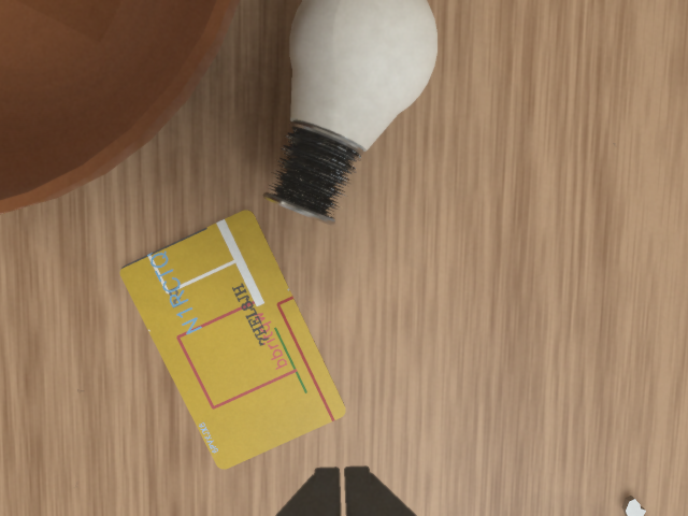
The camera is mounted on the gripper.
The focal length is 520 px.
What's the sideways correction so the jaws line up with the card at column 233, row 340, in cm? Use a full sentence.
The side offset from the fingertips to the card at column 233, row 340 works out to 3.9 centimetres to the left.
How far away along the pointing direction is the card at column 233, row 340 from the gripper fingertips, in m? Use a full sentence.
The forward offset of the card at column 233, row 340 from the gripper's fingertips along the approach axis is 0.066 metres.
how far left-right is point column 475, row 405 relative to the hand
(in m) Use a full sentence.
Centering the tool tip on point column 475, row 405 calls for a sideways translation of 0.052 metres to the right.
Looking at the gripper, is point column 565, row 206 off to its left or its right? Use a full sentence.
Relative to the gripper, point column 565, row 206 is on the right.
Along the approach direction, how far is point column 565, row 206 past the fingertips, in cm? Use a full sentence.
The axial distance from the jaws to point column 565, row 206 is 6.8 centimetres.
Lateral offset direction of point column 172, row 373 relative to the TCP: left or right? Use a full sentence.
The lateral correction needed for point column 172, row 373 is to the left.
